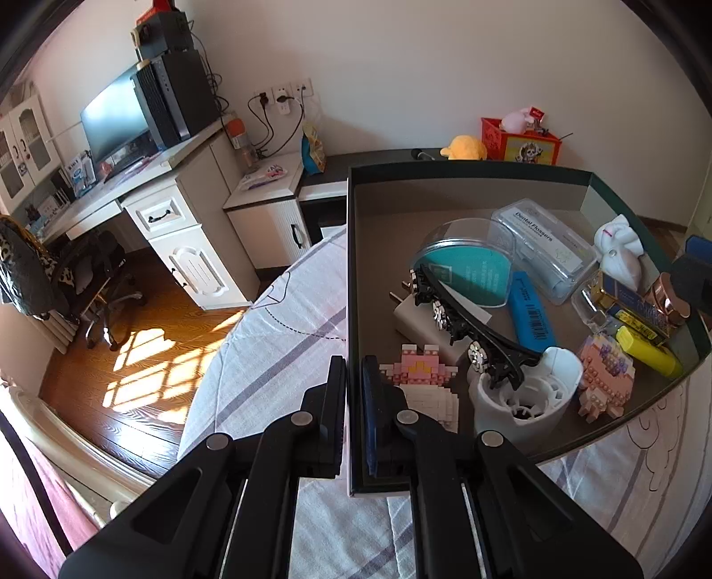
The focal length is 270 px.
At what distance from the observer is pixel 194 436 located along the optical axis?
148 millimetres

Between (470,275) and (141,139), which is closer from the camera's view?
(470,275)

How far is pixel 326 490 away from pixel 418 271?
0.137 m

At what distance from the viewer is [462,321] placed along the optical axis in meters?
0.130

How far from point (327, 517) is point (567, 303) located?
0.219 metres

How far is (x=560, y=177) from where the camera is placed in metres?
0.209

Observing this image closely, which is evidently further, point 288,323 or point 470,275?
point 288,323

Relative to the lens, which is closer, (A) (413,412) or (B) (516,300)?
(A) (413,412)

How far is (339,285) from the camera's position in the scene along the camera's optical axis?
213 millimetres

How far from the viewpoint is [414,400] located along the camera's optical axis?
0.398 feet

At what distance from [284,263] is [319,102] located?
73.4 cm

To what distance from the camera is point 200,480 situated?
0.049 m

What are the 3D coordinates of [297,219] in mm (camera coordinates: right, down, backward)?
(-199, -276, -984)

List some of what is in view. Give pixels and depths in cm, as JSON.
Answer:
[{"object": "teal round container", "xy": [467, 271], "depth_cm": 15.9}, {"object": "dark green box", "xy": [467, 169], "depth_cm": 21.9}, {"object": "black hair clip", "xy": [463, 321], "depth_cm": 13.0}]

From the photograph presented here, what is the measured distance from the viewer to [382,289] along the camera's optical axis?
19.8 centimetres

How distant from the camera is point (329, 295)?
0.208 m

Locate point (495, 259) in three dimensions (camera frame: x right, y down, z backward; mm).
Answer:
(85, -20, -143)

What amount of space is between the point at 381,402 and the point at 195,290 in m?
1.218
